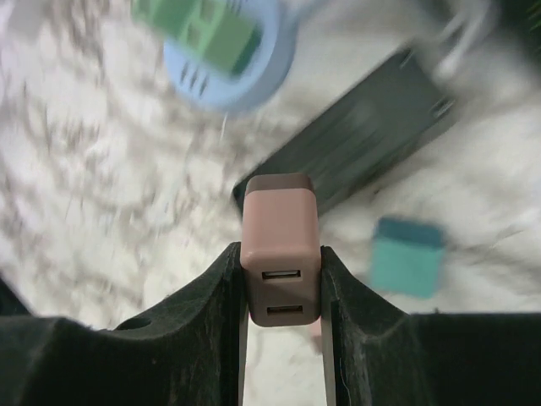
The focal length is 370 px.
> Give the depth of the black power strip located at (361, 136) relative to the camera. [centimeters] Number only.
22.3
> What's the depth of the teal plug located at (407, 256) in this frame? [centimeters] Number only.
22.0
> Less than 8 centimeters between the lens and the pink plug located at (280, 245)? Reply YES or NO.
NO
